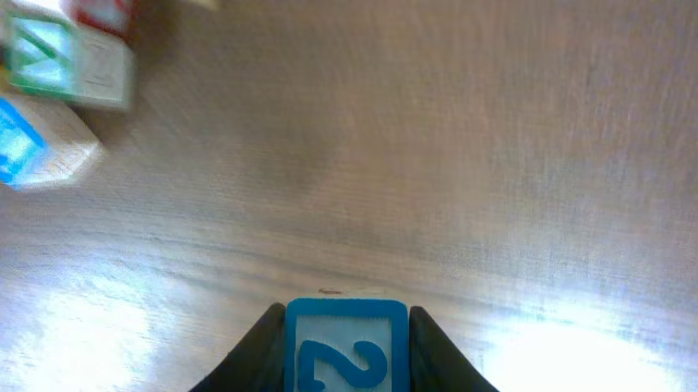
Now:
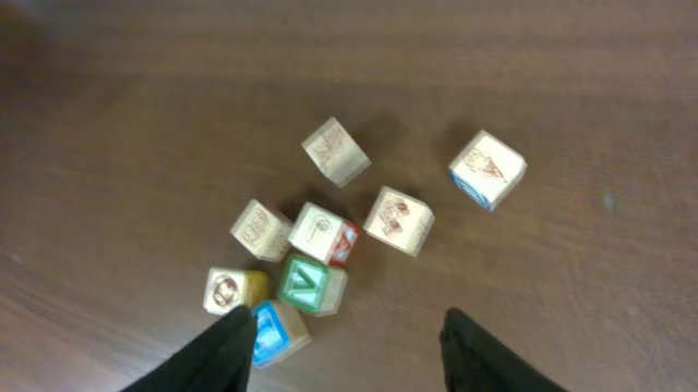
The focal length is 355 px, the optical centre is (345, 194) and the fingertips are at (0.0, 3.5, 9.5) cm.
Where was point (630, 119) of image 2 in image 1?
out of view
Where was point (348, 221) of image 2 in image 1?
out of view
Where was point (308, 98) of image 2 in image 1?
out of view
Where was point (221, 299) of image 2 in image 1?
out of view
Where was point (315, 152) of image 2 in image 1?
out of view
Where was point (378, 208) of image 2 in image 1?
out of view
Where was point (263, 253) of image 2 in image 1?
out of view
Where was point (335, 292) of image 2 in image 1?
[115, 74]
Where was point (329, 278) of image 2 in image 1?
[83, 43]
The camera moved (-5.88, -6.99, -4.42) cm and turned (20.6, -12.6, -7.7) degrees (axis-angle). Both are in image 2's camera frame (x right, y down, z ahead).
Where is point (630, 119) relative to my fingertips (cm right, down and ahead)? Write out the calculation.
Same point in image 1: out of view, so can't triangulate
Estimated depth ~ 21.5 cm
Right of the camera ~ 17.5 cm
Down from the camera ~ -4.6 cm
Offset = (right, down, depth) - fingertips = (17.5, -4.6, 21.5) - (0.0, 3.5, 9.5) = (17.5, -8.1, 12.0) cm
If I closed now, would that point be between the fingertips? no
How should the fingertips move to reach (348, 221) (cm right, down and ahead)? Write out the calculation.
Same point in image 1: out of view, so can't triangulate
Estimated depth ~ 24.1 cm
Right of the camera = (x - centre x) * depth / focal length = (348 - 345) * 24.1 / 355 = 0.2 cm
Down from the camera = (y - centre y) * depth / focal length = (221 - 194) * 24.1 / 355 = 1.8 cm
Offset = (right, down, depth) - fingertips = (0.2, 1.8, 24.1) - (0.0, 3.5, 9.5) = (0.2, -1.7, 14.6) cm
If I closed now, would that point be between the fingertips? no
